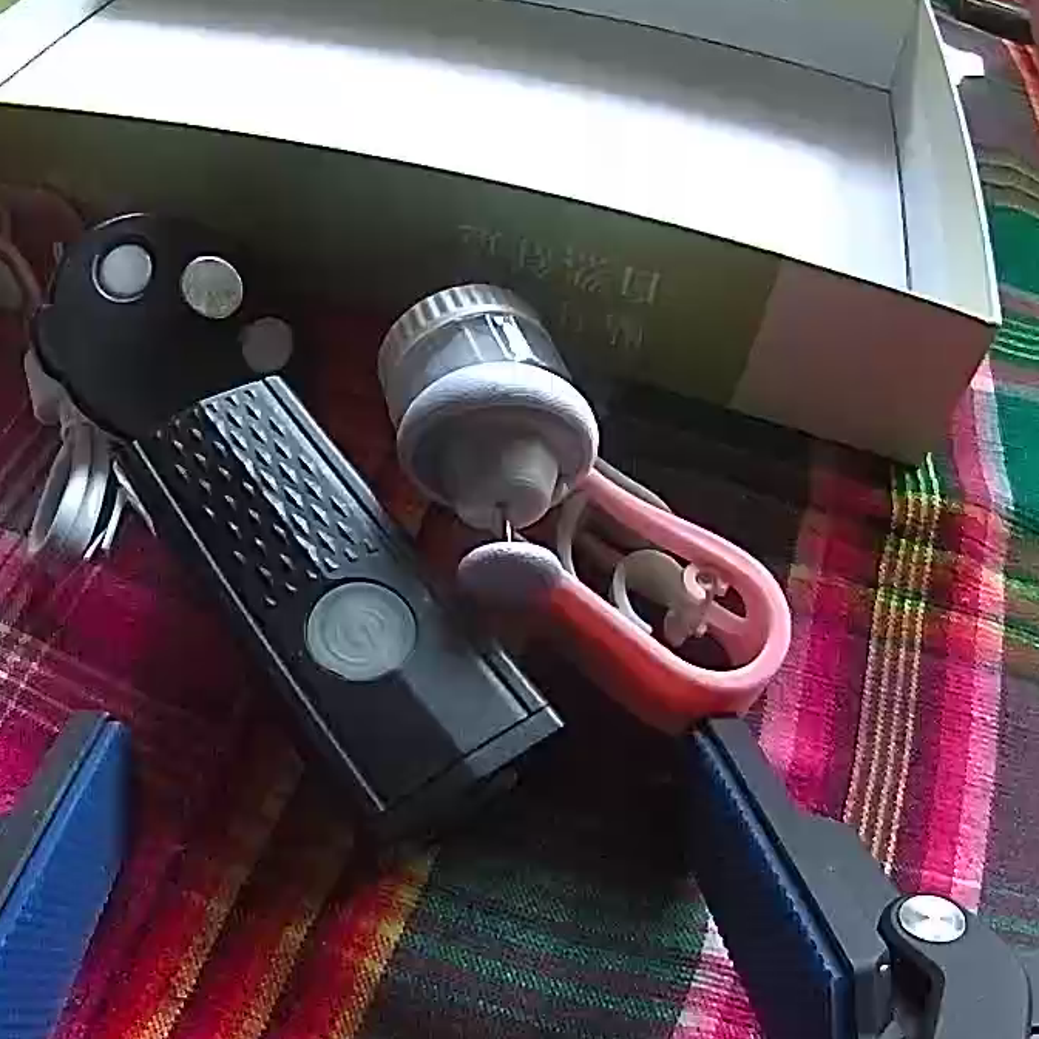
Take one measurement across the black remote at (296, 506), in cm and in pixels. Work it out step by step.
Physical size: about 2.4 cm
Edges: (198, 574), (352, 468)
Apparent size = sqrt((352 - 198)^2 + (574 - 468)^2) = 187 px
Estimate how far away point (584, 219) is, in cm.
13.9
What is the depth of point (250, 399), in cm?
13.1
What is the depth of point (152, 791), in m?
0.12
